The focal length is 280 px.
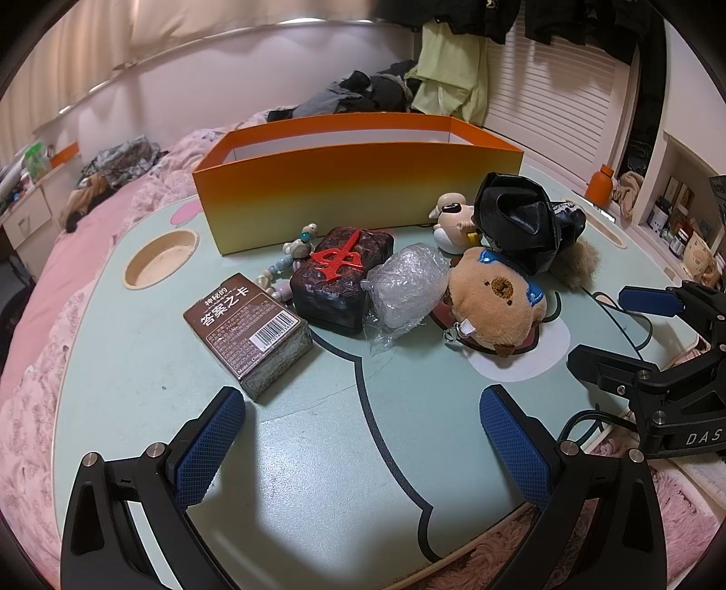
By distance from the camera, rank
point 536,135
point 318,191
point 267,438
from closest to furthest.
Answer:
point 267,438
point 318,191
point 536,135

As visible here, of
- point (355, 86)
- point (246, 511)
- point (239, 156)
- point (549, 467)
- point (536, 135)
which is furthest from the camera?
point (355, 86)

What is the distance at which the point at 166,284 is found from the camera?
0.547 feet

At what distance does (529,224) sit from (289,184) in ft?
0.428

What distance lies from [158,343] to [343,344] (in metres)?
0.111

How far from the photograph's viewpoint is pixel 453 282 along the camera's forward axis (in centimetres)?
12.8

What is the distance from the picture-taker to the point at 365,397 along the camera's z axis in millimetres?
116

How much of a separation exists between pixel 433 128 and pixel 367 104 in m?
0.879

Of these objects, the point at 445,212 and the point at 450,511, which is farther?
the point at 445,212

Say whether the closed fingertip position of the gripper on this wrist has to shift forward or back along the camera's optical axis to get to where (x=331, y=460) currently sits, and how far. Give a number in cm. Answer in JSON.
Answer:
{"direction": "back", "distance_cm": 3.3}

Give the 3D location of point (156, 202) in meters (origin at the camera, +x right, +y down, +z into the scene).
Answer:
(-0.545, -0.283, 0.552)

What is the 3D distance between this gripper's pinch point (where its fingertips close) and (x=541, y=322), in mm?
109

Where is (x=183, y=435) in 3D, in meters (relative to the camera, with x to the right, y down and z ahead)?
(-0.058, 0.041, 0.070)

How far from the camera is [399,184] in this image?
169 mm

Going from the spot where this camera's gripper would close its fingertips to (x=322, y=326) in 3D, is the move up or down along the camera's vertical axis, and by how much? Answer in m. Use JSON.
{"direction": "up", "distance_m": 0.027}

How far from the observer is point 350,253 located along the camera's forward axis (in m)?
0.136

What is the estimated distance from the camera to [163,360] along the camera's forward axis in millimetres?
125

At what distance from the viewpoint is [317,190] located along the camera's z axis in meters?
0.158

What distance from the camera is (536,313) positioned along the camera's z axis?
0.399 feet

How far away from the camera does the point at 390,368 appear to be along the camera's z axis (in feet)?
0.410

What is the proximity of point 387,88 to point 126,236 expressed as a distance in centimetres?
117.3

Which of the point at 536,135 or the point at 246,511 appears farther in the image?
the point at 536,135

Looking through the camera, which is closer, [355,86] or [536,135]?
[536,135]

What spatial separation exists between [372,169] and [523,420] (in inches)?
6.04

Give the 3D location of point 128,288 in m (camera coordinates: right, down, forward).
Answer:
(-0.186, -0.017, 0.164)

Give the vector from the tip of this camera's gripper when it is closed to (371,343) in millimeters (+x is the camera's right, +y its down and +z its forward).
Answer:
(5, -19, 4)

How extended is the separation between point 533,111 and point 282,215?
1.018m
